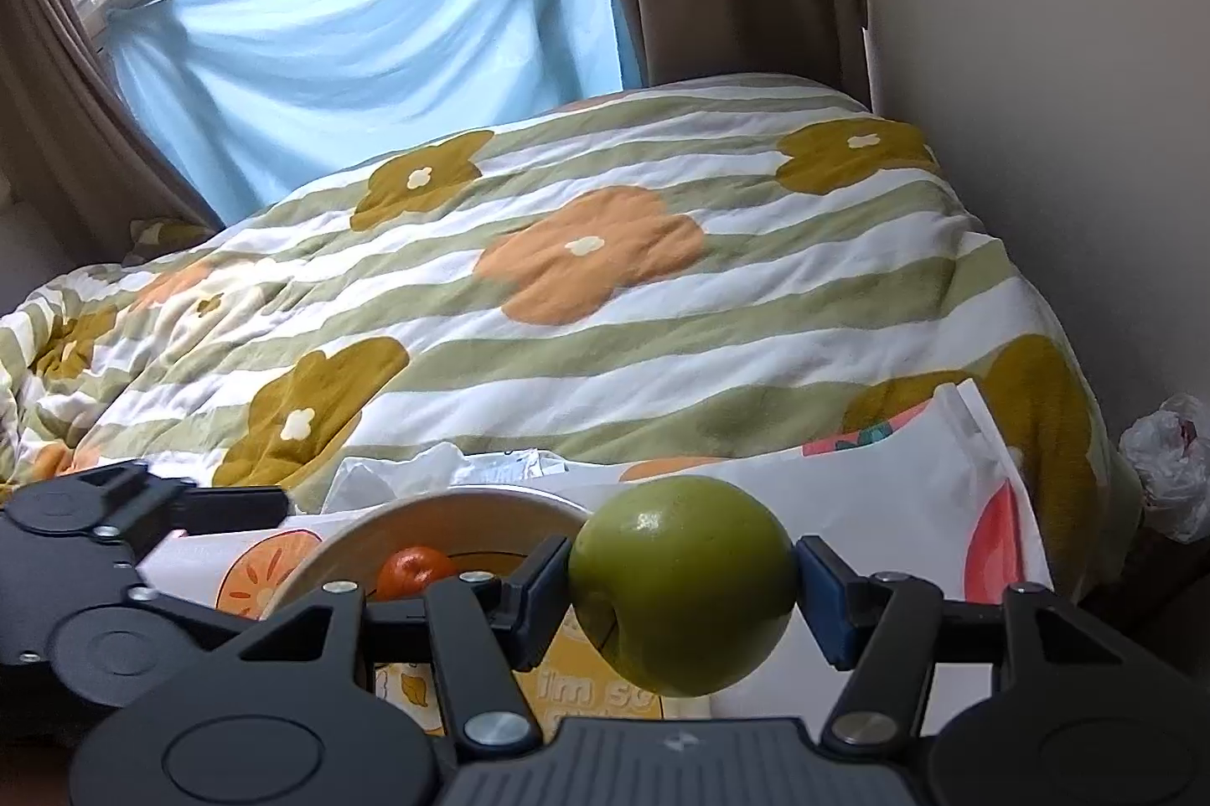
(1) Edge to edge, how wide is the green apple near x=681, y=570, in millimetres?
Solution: Approximately 46 millimetres
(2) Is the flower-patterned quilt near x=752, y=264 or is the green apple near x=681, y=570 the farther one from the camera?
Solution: The flower-patterned quilt
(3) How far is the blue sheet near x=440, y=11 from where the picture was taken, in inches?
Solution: Approximately 44.8 inches
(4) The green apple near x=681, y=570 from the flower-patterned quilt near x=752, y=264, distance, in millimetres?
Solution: Approximately 600 millimetres
